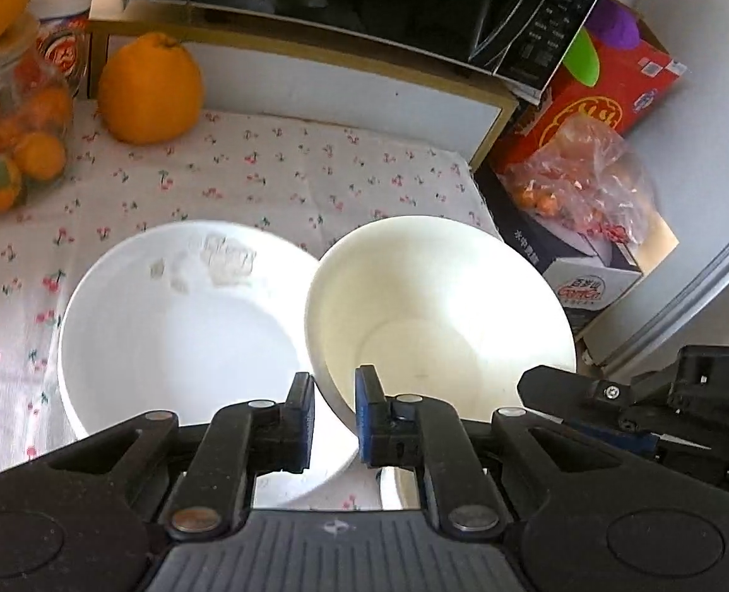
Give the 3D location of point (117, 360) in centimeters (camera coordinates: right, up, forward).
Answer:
(-12.9, -3.5, 22.1)

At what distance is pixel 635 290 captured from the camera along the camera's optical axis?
2.478 feet

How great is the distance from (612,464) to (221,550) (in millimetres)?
69

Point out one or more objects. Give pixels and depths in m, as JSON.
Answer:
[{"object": "cream bowl", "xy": [438, 296], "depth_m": 0.206}, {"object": "white deep plate", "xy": [174, 322], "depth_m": 0.253}, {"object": "bag", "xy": [589, 172], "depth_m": 0.631}]

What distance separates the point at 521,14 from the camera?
38.3 centimetres

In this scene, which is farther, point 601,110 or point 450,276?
point 601,110

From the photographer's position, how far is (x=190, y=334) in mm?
254

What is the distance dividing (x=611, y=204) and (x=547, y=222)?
11.0 centimetres

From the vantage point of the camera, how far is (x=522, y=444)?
8.3 centimetres

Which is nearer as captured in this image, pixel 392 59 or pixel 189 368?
pixel 189 368

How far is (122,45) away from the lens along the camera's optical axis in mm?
353

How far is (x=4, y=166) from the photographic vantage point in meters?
0.24

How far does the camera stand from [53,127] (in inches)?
10.62

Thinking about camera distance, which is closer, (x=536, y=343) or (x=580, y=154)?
(x=536, y=343)

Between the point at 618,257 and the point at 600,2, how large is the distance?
1.402 ft

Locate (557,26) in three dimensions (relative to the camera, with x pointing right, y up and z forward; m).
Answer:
(0.206, 0.274, 0.398)

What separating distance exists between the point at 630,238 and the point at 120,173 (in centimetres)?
67.4

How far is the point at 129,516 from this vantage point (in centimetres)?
5.6
